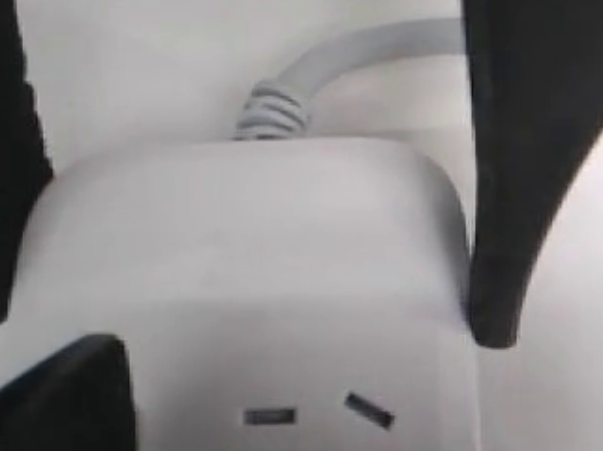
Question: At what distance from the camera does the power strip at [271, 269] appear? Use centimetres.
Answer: About 14 cm

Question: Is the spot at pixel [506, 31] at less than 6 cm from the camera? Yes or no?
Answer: No

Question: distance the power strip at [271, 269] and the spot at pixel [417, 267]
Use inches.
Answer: About 1 in

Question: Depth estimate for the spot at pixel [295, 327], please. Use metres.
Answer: About 0.14 m

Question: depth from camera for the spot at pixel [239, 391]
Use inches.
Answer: About 5 in

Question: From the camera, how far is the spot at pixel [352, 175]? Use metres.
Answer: About 0.15 m

